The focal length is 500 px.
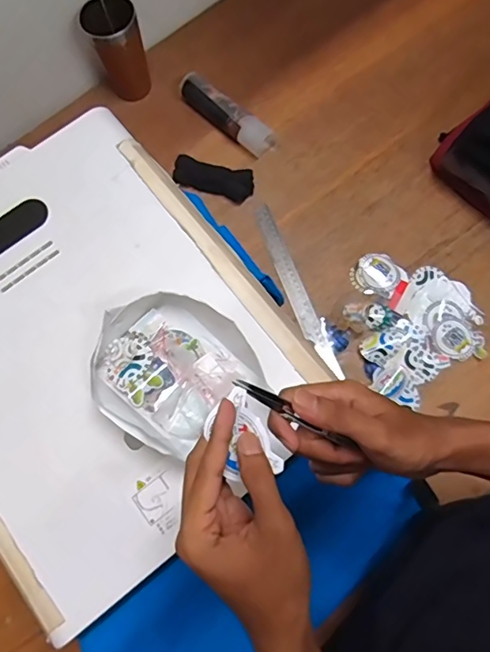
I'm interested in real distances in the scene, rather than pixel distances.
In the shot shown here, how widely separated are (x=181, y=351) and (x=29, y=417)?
0.609 ft

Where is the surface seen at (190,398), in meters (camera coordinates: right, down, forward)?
(-0.059, 0.078, 0.539)

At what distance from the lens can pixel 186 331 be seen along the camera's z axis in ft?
1.859

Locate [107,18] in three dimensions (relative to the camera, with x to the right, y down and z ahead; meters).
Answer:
(-0.204, -0.458, 0.741)

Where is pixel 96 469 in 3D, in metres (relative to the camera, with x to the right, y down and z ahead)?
(-0.160, 0.155, 0.538)

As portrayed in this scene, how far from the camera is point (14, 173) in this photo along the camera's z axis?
62.9 cm

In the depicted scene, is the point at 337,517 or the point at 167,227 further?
the point at 337,517

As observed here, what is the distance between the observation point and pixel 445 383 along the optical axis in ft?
2.333

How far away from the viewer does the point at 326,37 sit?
827mm

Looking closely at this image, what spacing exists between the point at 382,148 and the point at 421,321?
0.285 meters

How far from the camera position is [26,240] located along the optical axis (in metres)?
0.608

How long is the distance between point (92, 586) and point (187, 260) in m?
0.365

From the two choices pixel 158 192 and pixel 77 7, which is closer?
pixel 158 192

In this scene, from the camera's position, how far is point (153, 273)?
0.592 metres

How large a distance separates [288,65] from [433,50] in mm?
250

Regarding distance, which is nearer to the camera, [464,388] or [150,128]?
[464,388]

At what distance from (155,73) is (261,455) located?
0.784m

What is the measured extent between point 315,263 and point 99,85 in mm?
504

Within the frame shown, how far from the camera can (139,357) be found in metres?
0.548

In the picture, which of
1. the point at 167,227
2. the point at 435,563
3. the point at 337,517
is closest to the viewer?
the point at 435,563

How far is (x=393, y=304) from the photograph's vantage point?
2.470 ft

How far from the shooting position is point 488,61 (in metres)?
0.863

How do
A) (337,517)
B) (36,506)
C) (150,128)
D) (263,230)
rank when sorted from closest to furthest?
(36,506)
(337,517)
(263,230)
(150,128)
